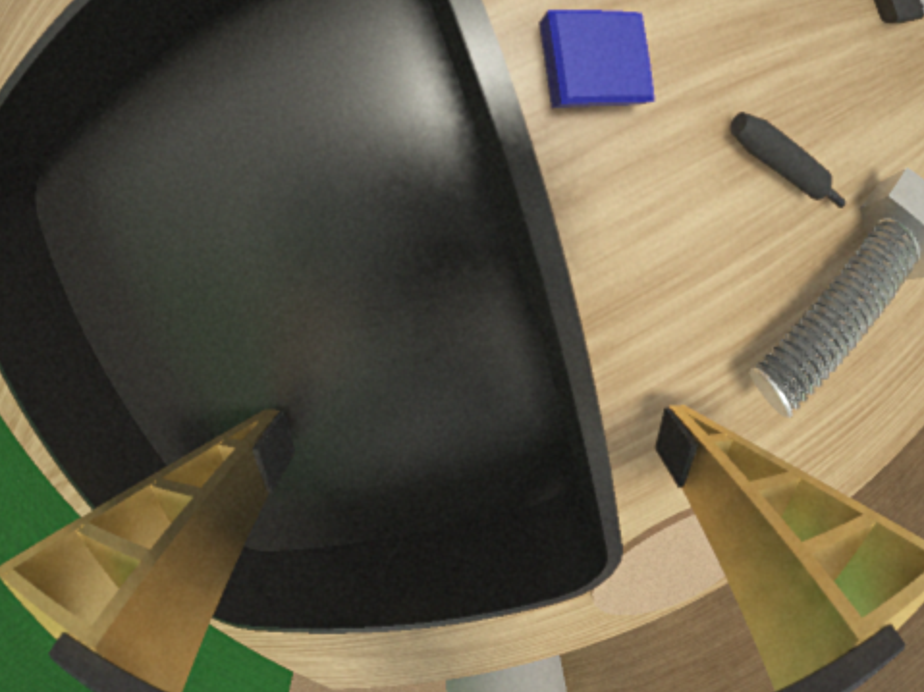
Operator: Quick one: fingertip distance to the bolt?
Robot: approx. 118 millimeters
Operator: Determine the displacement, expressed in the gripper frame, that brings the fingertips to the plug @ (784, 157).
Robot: 76 millimeters to the right; 75 millimeters up; 2 millimeters back
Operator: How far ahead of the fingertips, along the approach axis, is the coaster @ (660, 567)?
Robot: approx. 14 millimeters
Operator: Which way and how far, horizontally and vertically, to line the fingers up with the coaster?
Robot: 82 millimeters to the right; 89 millimeters down
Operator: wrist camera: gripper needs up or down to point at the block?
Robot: up
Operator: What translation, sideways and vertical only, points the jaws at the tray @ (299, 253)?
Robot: 40 millimeters to the left; 48 millimeters up
